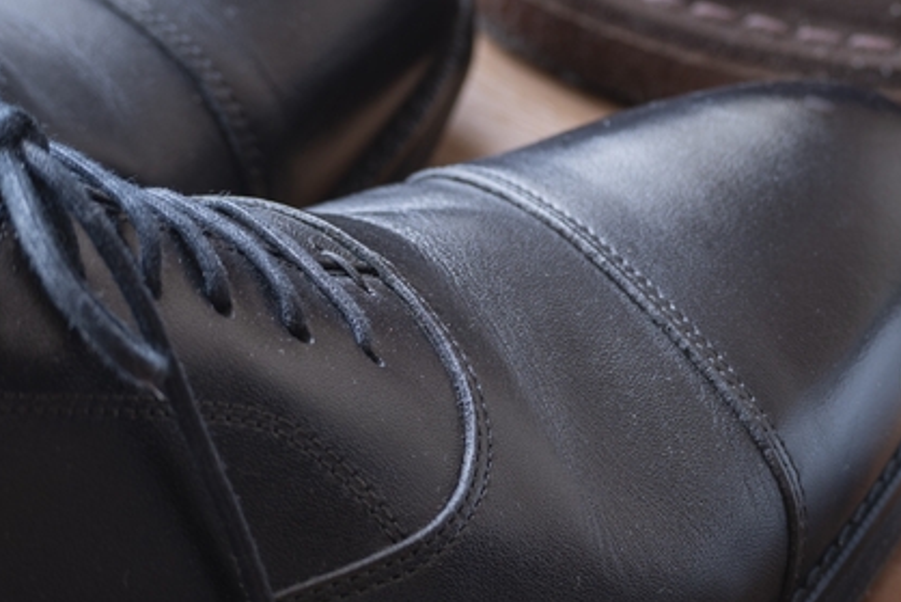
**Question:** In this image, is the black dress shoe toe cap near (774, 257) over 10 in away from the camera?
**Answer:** yes

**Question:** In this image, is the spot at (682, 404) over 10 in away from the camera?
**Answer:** yes

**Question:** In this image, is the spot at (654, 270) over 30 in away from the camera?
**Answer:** no

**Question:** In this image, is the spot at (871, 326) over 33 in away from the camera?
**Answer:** no

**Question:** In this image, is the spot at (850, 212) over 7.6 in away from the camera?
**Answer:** yes

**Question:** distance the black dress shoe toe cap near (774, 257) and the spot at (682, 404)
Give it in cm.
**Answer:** roughly 3.8 cm

